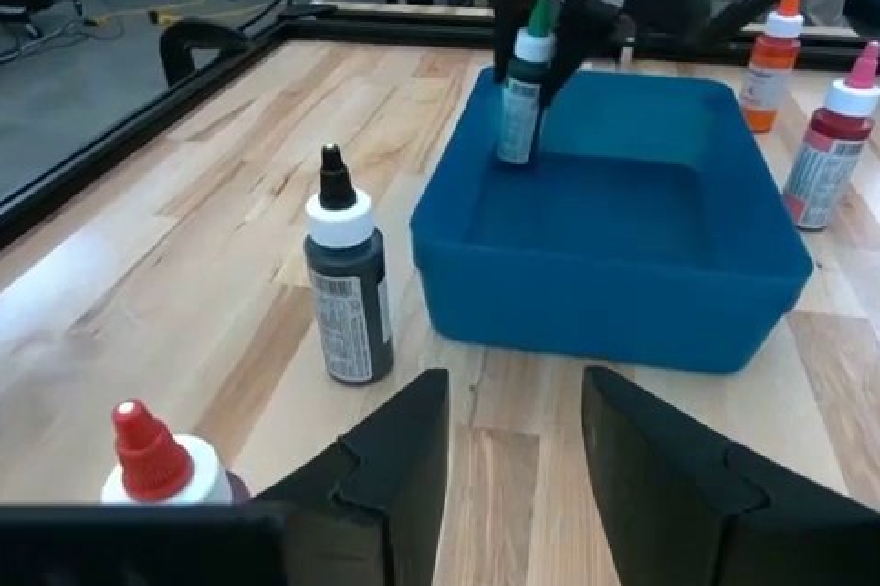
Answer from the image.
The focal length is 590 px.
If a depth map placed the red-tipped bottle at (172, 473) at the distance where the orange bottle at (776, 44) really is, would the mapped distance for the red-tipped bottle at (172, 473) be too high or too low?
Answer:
too high
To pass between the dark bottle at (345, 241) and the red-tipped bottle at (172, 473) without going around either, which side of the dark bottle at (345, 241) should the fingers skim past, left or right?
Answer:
left
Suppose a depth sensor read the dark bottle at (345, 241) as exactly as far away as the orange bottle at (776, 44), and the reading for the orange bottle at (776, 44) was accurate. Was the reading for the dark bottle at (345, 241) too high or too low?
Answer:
too high
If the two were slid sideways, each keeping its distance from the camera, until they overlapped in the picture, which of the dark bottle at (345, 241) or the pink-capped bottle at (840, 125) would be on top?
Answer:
the dark bottle
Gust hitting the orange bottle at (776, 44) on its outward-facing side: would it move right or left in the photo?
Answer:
left
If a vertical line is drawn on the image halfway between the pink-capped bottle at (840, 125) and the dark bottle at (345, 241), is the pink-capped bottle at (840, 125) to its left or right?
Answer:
right
